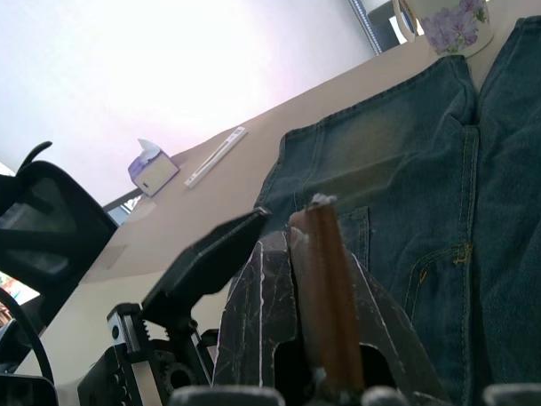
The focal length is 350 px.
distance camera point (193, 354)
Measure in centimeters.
15.8 cm
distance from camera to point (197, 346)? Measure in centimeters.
16.2 cm
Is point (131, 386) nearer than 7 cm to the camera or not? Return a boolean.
false
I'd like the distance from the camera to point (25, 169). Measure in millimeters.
1006 mm
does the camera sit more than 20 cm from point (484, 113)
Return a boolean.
true
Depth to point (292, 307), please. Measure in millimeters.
64 mm
